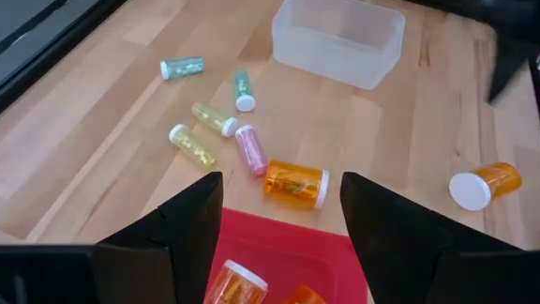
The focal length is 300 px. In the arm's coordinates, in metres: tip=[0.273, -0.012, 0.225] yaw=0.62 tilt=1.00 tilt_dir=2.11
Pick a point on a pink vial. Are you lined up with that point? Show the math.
Pink vial: pixel (247, 139)
Spot straight below the gripper: (239, 292)
Gap right in the picture: about 0.005 m
Gap up in the picture: about 0.174 m
Picture right, in the arm's axes = (cos(yaw), sin(yaw)) = (cos(0.62), sin(0.62)) = (0.814, 0.581)
Picture up, in the arm's axes = (-sin(yaw), cos(yaw)) = (-0.581, 0.814)
Move = gap right * picture right + gap up * picture up = 0.005 * (0.814, 0.581) + 0.174 * (-0.581, 0.814) = (-0.097, 0.145) m
Goal = tip + move = (0.273, -0.012) + (-0.097, 0.145) = (0.176, 0.133) m
Length of the move = sqrt((-0.097)^2 + 0.145^2) = 0.174 m
Lined up (within 0.02 m)? 0.174 >= 0.02, so no
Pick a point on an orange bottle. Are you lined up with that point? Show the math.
Orange bottle: pixel (294, 182)
Spot straight below the gripper: (239, 292)
Gap right in the picture: about 0.058 m
Gap up in the picture: about 0.111 m
Picture right, in the arm's axes = (cos(yaw), sin(yaw)) = (cos(0.62), sin(0.62)) = (0.814, 0.581)
Picture up, in the arm's axes = (-sin(yaw), cos(yaw)) = (-0.581, 0.814)
Move = gap right * picture right + gap up * picture up = 0.058 * (0.814, 0.581) + 0.111 * (-0.581, 0.814) = (-0.017, 0.124) m
Goal = tip + move = (0.273, -0.012) + (-0.017, 0.124) = (0.256, 0.112) m
Length of the move = sqrt((-0.017)^2 + 0.124^2) = 0.125 m
Lined up (within 0.02 m)? 0.125 >= 0.02, so no
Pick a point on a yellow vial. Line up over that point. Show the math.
Yellow vial: pixel (224, 124)
Spot straight below the gripper: (239, 292)
Gap right in the picture: about -0.023 m
Gap up in the picture: about 0.196 m
Picture right, in the arm's axes = (cos(yaw), sin(yaw)) = (cos(0.62), sin(0.62)) = (0.814, 0.581)
Picture up, in the arm's axes = (-sin(yaw), cos(yaw)) = (-0.581, 0.814)
Move = gap right * picture right + gap up * picture up = -0.023 * (0.814, 0.581) + 0.196 * (-0.581, 0.814) = (-0.133, 0.146) m
Goal = tip + move = (0.273, -0.012) + (-0.133, 0.146) = (0.140, 0.134) m
Length of the move = sqrt((-0.133)^2 + 0.146^2) = 0.197 m
Already lined up (within 0.02 m)? 0.197 >= 0.02, so no
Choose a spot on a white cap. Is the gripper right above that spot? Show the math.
White cap: pixel (468, 186)
Spot straight below the gripper: (239, 292)
Gap right in the picture: about 0.266 m
Gap up in the picture: about 0.116 m
Picture right, in the arm's axes = (cos(yaw), sin(yaw)) = (cos(0.62), sin(0.62)) = (0.814, 0.581)
Picture up, in the arm's axes = (-sin(yaw), cos(yaw)) = (-0.581, 0.814)
Move = gap right * picture right + gap up * picture up = 0.266 * (0.814, 0.581) + 0.116 * (-0.581, 0.814) = (0.149, 0.249) m
Goal = tip + move = (0.273, -0.012) + (0.149, 0.249) = (0.422, 0.237) m
Length of the move = sqrt(0.149^2 + 0.249^2) = 0.290 m
Lined up (within 0.02 m)? 0.290 >= 0.02, so no
